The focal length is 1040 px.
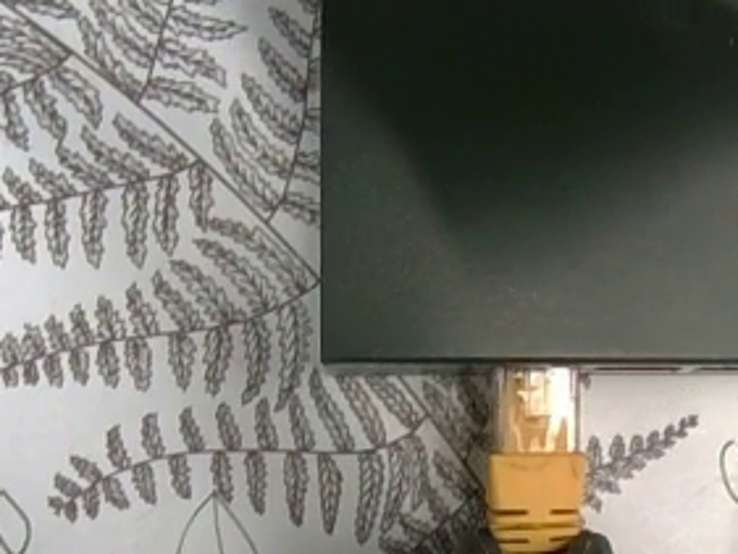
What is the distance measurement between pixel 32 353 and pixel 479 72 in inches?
2.92

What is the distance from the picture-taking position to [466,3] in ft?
0.441

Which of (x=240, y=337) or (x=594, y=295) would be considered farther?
(x=240, y=337)

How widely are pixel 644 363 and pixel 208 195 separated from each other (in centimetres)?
6.8

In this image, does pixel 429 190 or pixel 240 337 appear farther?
pixel 240 337

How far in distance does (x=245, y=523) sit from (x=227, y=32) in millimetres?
71

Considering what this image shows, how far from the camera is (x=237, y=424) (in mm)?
153

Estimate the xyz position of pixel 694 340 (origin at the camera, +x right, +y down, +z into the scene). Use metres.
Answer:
(0.042, 0.008, 0.128)

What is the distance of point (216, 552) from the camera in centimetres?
15.0

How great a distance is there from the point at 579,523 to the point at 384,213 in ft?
0.157

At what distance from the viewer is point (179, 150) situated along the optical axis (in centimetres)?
15.9

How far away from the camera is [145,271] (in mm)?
157

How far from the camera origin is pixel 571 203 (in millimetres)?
130

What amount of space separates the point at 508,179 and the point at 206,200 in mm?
49

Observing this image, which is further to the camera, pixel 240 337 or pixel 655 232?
pixel 240 337

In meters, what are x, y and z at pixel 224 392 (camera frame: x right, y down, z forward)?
(-0.020, 0.017, 0.154)

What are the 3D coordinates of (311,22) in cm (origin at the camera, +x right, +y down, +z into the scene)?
(-0.8, -3.7, 16.2)

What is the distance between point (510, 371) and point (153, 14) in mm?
74

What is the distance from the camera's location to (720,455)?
5.94 inches

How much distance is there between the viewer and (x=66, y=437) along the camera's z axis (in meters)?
0.153

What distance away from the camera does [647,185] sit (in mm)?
130
